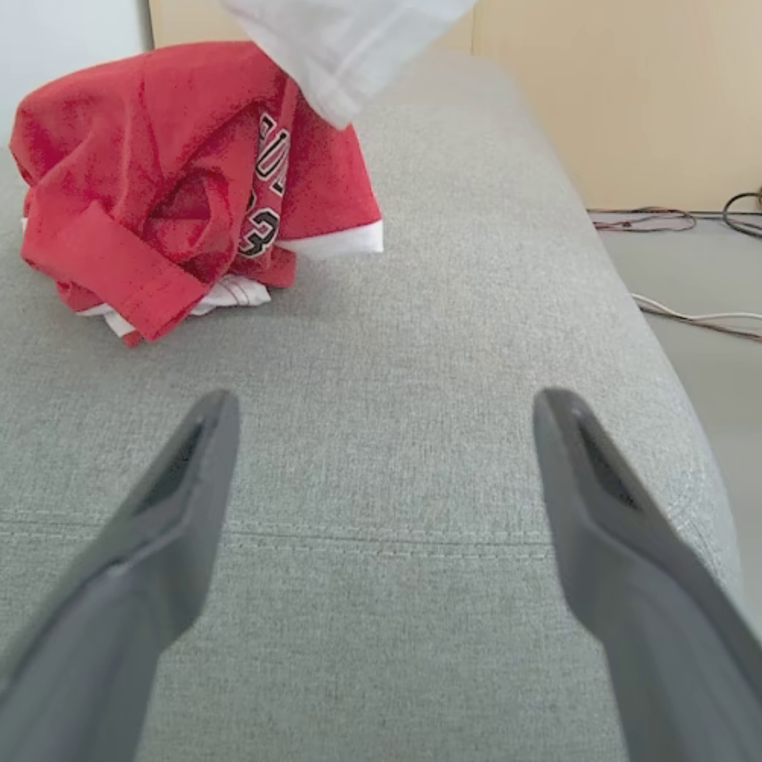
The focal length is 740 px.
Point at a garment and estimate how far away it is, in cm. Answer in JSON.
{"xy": [196, 183], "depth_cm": 30.9}
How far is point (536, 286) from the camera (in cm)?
40.0
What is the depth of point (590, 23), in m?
1.269
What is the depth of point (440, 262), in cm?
40.3
